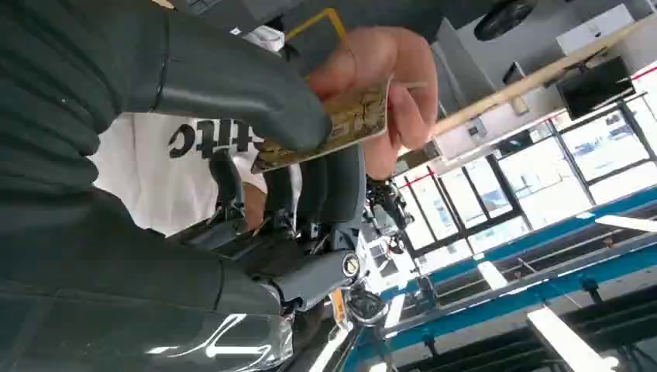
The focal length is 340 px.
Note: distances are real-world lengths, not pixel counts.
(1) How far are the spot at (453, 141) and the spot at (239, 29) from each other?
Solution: 2.53 meters
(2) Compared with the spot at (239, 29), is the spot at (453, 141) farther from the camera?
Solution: Yes
